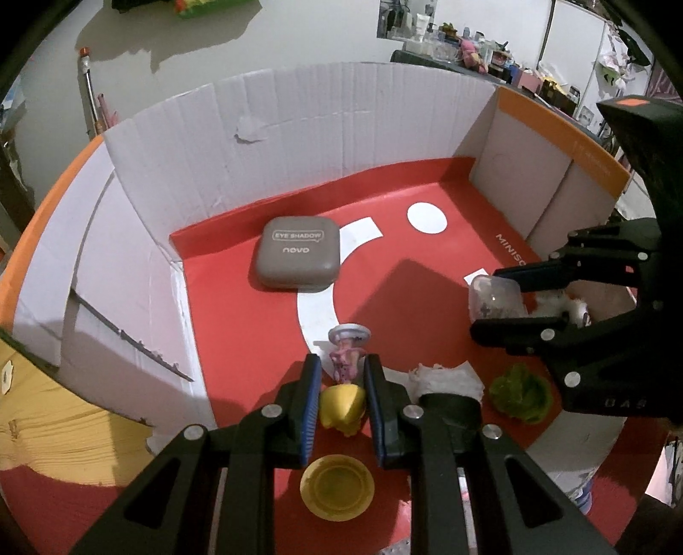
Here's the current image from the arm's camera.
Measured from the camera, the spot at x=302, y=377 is 94 millimeters away.
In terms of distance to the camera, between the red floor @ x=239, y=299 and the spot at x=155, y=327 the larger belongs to the red floor @ x=239, y=299.
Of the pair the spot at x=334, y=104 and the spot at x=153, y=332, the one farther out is the spot at x=334, y=104.
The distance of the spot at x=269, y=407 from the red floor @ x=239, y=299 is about 80 millimeters.
